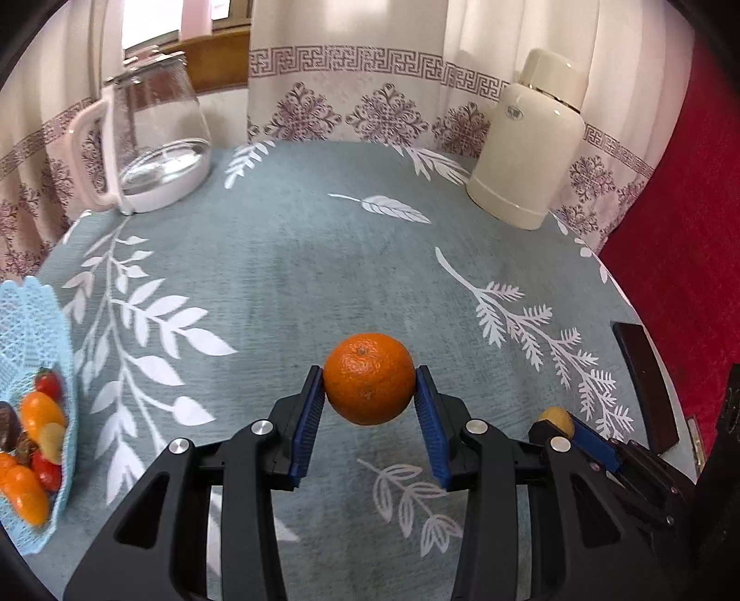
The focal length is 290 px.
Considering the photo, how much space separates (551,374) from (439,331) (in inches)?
4.04

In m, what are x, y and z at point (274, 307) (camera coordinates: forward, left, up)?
(0.199, 0.067, -0.003)

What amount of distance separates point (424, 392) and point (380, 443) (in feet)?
0.221

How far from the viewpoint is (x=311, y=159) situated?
1.174ft

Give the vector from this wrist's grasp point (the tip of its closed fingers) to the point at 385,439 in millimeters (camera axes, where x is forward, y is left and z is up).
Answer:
(21, -11, -44)

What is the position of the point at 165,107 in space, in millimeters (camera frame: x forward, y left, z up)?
(210, 237, 231)

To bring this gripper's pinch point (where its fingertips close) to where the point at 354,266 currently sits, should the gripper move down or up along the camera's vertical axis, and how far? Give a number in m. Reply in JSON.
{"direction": "up", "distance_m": 0.065}

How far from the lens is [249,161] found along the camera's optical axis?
0.343 m

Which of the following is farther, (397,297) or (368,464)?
(397,297)

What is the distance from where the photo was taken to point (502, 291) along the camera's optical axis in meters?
0.240

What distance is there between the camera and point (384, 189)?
1.072 feet

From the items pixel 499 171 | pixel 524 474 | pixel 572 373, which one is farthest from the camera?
pixel 499 171

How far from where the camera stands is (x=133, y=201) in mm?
243

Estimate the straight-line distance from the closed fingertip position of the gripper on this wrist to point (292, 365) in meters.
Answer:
0.064

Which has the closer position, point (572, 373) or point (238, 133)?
point (572, 373)

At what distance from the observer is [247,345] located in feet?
0.579

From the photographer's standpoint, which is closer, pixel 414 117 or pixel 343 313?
pixel 343 313

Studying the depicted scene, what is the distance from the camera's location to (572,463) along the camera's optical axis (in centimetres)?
5.5

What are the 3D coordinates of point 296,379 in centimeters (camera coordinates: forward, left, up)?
(16.8, 4.4, -4.7)

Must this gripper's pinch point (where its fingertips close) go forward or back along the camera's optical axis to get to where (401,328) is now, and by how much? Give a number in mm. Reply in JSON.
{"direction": "forward", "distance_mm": 72}

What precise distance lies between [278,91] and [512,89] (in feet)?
1.137

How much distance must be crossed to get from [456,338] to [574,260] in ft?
0.815

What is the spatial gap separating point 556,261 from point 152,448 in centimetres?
42.7

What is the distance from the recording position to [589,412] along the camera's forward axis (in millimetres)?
169

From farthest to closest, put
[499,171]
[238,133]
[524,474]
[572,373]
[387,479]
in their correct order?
1. [238,133]
2. [499,171]
3. [572,373]
4. [387,479]
5. [524,474]

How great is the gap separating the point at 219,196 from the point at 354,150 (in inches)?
8.64

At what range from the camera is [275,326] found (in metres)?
0.189
